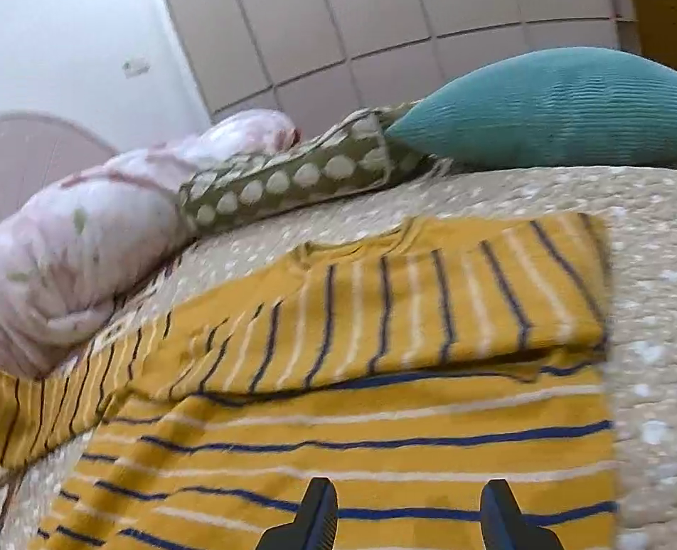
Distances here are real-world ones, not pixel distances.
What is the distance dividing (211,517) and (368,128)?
1.630ft

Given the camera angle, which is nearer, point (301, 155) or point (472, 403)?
point (472, 403)

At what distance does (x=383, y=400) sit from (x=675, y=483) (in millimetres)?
159

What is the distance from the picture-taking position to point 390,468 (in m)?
0.192

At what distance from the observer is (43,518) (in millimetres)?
258

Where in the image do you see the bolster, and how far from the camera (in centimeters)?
(286, 178), 63.4 centimeters

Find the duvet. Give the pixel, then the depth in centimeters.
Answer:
[59, 256], 57.6 centimeters

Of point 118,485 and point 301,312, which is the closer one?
point 118,485

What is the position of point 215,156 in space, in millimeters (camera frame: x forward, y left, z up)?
(899, 266, 264)

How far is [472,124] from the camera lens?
472mm

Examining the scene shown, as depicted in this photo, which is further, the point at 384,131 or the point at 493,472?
the point at 384,131

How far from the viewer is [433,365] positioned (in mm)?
234

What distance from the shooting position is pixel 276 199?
0.658 m

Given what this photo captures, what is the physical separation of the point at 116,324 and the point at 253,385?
0.434m

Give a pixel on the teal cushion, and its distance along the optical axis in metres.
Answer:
(564, 107), 0.422 metres

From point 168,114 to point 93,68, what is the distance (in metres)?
0.537

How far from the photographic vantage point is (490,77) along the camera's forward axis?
1.588 ft

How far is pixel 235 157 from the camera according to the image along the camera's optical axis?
80.8cm

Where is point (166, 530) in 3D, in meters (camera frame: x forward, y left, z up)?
(0.198, 0.101, -0.132)

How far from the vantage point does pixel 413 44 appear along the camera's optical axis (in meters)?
1.885
